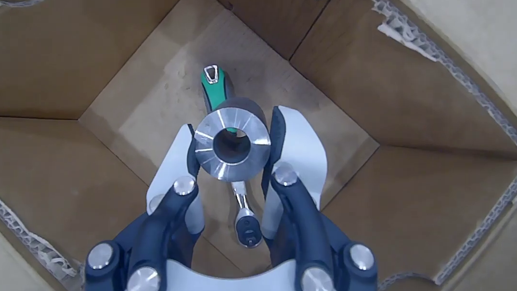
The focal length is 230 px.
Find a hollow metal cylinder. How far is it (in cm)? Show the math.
Location: (232, 155)
Edge pixels: (195, 142), (269, 137)
Apparent size = √((269 − 195)² + (142 − 137)²) = 74 px
Physical size ≈ 3.4 cm
Depth = focal length × physical size ÷ apparent size = 230 × 3.4 ÷ 74 = 10.6 cm
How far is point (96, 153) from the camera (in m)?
0.260
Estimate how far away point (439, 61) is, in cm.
11.2
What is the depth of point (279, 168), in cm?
8.9
